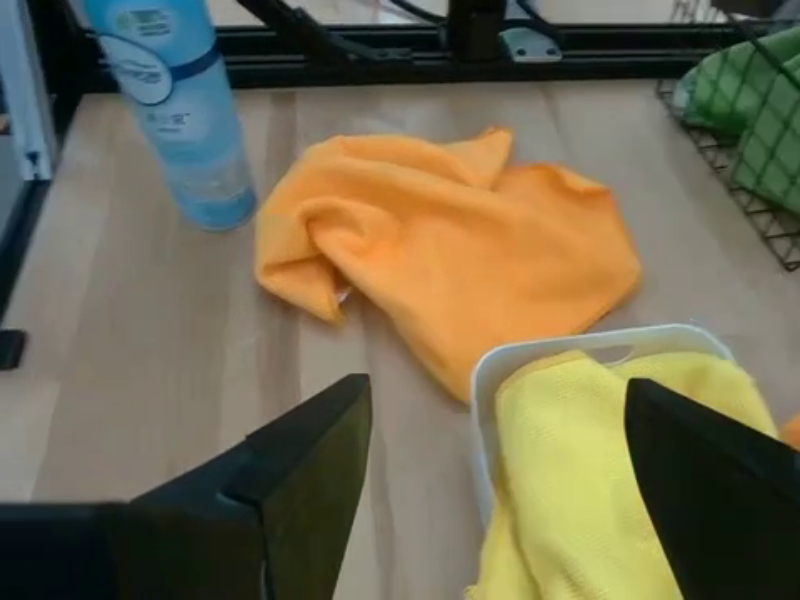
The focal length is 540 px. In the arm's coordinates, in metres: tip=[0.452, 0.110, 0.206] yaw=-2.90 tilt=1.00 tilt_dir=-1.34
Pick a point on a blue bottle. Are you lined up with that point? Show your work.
Blue bottle: at (155, 32)
Spot straight below the gripper: (465, 584)
Error right in the picture ~ -0.161 m
Error up in the picture ~ 0.223 m
Picture right, in the arm's axes = (cos(yaw), sin(yaw)) = (cos(-2.90), sin(-2.90)) = (-0.971, -0.239)
Picture up, in the arm's axes = (-sin(yaw), cos(yaw)) = (0.239, -0.971)
Move = error right * picture right + error up * picture up = -0.161 * (-0.971, -0.239) + 0.223 * (0.239, -0.971) = (0.210, -0.178) m
Goal = tip + move = (0.452, 0.110) + (0.210, -0.178) = (0.662, -0.068) m
Distance to move = sqrt(0.210**2 + (-0.178)**2) = 0.275 m
Lined up (within 0.02 m)? 0.275 >= 0.02, so no
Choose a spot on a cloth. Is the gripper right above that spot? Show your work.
Cloth: at (480, 244)
Spot straight below the gripper: (465, 584)
Error right in the picture ~ 0.012 m
Error up in the picture ~ 0.210 m
Picture right, in the arm's axes = (cos(yaw), sin(yaw)) = (cos(-2.90), sin(-2.90)) = (-0.971, -0.239)
Picture up, in the arm's axes = (-sin(yaw), cos(yaw)) = (0.239, -0.971)
Move = error right * picture right + error up * picture up = 0.012 * (-0.971, -0.239) + 0.210 * (0.239, -0.971) = (0.039, -0.207) m
Goal = tip + move = (0.452, 0.110) + (0.039, -0.207) = (0.491, -0.097) m
Distance to move = sqrt(0.039**2 + (-0.207)**2) = 0.211 m
Lined up (within 0.02 m)? 0.211 >= 0.02, so no
